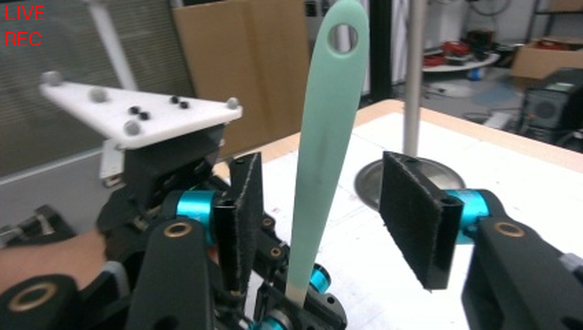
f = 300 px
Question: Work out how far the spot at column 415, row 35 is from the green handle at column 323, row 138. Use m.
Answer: 0.30 metres.

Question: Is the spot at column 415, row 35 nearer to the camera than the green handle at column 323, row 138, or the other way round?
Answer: The green handle at column 323, row 138.

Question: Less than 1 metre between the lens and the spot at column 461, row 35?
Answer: No.

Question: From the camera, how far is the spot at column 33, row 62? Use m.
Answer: 1.79 metres.

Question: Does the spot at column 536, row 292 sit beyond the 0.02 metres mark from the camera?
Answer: Yes.

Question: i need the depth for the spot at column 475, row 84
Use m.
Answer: 2.47 metres.

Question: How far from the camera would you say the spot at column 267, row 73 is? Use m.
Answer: 1.76 metres.

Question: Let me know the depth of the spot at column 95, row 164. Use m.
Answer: 2.08 metres.

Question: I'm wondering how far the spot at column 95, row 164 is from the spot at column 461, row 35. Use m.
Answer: 3.40 metres.

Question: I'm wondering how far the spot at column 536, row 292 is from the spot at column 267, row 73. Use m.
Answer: 1.81 metres.

